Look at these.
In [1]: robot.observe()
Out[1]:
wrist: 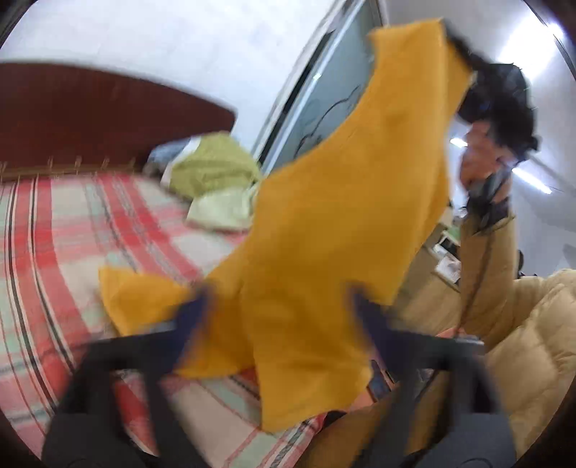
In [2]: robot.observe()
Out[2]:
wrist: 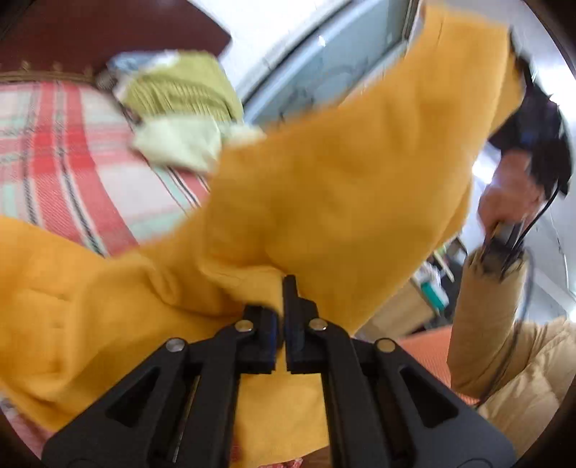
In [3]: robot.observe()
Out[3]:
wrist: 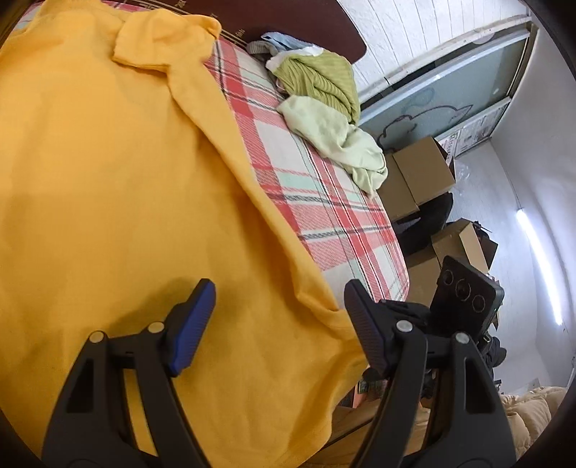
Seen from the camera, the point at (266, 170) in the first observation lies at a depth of 108.0 centimeters.
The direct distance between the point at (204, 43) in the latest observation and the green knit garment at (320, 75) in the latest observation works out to 27.1 centimeters.
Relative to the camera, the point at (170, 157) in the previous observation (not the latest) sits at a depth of 30.7 centimeters.
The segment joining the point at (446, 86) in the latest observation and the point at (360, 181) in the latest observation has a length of 83.9 centimeters.
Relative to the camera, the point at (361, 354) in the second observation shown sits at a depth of 6.9 centimeters.
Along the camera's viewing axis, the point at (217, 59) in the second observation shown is 49.8 centimeters out.
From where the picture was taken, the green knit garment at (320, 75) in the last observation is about 37.8 centimeters away.
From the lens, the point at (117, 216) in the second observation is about 19.0 centimeters away.
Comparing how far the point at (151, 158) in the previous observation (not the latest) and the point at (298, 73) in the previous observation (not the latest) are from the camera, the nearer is the point at (151, 158) in the previous observation (not the latest).
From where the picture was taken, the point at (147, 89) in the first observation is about 37.1 centimeters away.
